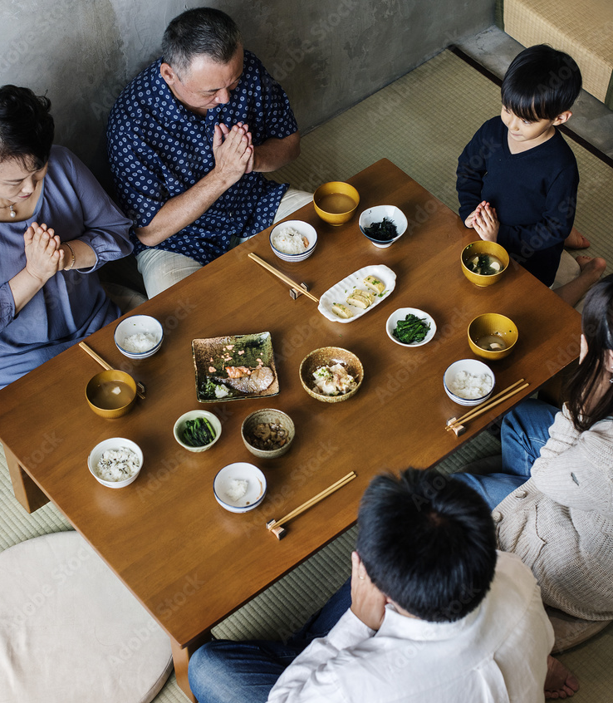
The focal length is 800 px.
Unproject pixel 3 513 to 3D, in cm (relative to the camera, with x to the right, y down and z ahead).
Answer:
(-104, 55, 274)

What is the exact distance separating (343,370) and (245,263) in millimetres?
518

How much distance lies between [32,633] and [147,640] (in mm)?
346

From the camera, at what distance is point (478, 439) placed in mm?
2938

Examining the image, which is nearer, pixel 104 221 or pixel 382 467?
pixel 382 467

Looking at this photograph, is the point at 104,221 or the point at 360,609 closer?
the point at 360,609

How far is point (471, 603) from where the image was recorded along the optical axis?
141 cm

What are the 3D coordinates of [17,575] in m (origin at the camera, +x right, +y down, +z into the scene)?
(-0.92, 0.71, 2.55)

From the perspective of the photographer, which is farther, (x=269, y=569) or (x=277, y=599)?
(x=277, y=599)

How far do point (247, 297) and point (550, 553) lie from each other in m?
1.12

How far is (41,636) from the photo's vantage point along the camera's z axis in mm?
2421

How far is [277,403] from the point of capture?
2186mm

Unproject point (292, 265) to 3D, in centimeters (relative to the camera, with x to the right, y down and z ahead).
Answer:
(-4, -27, 247)

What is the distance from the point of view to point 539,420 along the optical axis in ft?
8.38

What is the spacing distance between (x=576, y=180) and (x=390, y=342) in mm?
930

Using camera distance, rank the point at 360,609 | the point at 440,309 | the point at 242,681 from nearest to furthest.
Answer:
1. the point at 360,609
2. the point at 242,681
3. the point at 440,309

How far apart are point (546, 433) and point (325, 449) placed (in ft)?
2.68

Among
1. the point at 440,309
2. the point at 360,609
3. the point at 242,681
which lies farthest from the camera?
the point at 440,309

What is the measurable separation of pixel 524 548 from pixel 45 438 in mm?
1327

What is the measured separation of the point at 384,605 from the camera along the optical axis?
1651 millimetres

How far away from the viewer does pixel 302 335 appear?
2.32m

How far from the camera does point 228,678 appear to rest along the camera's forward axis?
201cm

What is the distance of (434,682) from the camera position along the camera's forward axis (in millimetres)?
1455
